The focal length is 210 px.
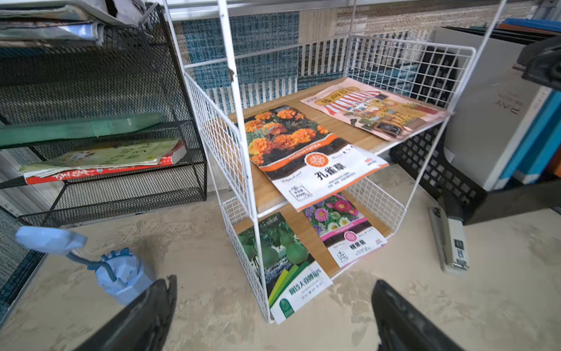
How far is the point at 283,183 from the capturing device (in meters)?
0.190

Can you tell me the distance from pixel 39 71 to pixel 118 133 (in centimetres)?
22.3

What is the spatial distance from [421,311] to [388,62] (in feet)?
1.523

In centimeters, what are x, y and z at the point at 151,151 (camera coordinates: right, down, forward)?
(-22.1, -3.9, 34.2)

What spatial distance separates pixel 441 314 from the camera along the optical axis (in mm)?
338

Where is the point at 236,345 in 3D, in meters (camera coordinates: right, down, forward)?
(-0.067, 0.239, 0.308)

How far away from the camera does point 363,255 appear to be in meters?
0.399

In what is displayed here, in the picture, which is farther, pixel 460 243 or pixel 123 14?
pixel 460 243

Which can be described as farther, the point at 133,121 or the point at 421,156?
the point at 421,156

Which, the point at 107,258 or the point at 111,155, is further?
the point at 111,155

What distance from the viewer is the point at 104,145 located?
37.8 centimetres

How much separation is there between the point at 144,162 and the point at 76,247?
0.447 ft

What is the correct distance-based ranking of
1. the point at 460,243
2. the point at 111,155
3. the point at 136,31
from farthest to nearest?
the point at 460,243 > the point at 111,155 > the point at 136,31

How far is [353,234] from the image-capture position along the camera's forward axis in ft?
1.422

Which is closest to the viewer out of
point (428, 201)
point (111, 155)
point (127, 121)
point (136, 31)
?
point (136, 31)

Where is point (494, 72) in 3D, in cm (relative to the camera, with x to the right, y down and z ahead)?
(36.0, -16.3, 36.1)

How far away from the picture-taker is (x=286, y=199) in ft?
0.591

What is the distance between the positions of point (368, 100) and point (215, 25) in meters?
0.291

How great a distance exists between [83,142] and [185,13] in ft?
1.019

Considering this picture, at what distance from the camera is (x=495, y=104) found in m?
0.367

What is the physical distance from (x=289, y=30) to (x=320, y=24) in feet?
0.198

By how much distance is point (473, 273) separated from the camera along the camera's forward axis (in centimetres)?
38.5

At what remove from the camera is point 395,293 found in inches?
3.35
